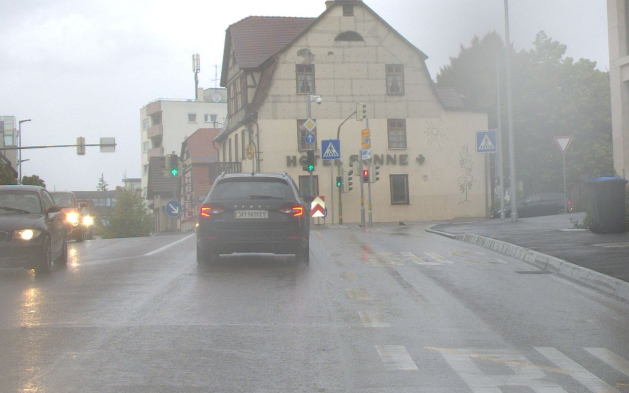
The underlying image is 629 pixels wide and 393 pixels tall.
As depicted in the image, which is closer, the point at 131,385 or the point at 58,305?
the point at 131,385

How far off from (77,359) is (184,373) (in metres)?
1.07

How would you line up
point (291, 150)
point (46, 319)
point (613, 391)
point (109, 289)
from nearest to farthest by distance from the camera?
1. point (613, 391)
2. point (46, 319)
3. point (109, 289)
4. point (291, 150)

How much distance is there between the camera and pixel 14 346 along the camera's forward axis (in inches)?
501

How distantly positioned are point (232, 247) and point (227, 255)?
139 millimetres

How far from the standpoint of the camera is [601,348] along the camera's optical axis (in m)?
12.3

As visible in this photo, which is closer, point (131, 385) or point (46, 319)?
point (131, 385)

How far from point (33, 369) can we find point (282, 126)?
68907 mm

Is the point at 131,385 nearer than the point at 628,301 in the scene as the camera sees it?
Yes

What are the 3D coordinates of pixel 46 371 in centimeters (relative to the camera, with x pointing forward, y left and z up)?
(1093, 197, -128)

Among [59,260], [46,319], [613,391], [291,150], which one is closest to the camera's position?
[613,391]

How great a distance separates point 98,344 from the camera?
492 inches

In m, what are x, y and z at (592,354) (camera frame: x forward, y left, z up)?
(12.01, -2.26, -1.27)

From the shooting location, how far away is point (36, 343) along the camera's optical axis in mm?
12915

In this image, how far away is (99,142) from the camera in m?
78.8

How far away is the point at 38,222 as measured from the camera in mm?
23212

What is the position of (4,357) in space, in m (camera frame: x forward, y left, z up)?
(11.81, 2.46, -1.26)

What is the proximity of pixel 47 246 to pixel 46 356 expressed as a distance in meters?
11.4

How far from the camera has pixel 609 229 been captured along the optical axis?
28469mm

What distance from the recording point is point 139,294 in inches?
675

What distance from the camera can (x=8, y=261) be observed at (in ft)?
75.6

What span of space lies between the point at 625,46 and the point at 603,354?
42056 millimetres

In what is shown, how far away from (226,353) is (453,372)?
201 centimetres
